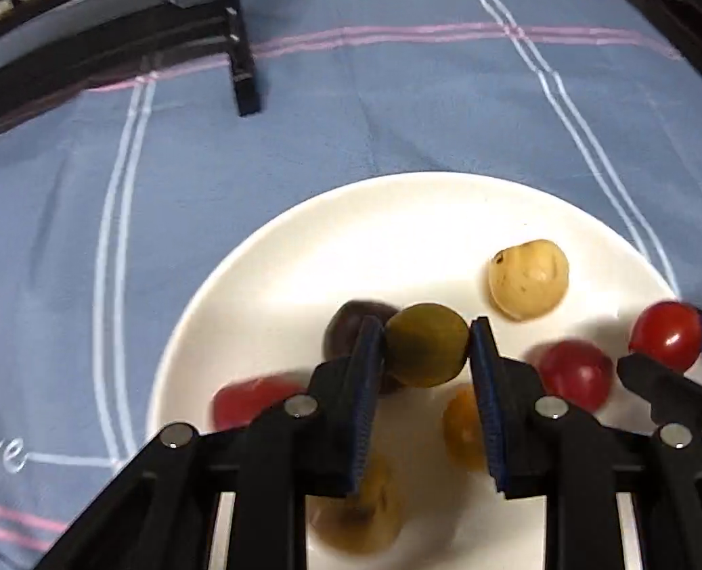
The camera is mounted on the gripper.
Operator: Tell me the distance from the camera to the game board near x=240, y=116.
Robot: No game board in view, so I can't say.
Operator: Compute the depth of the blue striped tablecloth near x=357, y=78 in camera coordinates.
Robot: Depth: 267 mm.
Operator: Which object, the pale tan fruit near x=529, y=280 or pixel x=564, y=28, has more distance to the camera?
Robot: Pixel x=564, y=28 is the farther one.
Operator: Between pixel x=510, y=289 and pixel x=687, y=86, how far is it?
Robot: Roughly 324 mm.
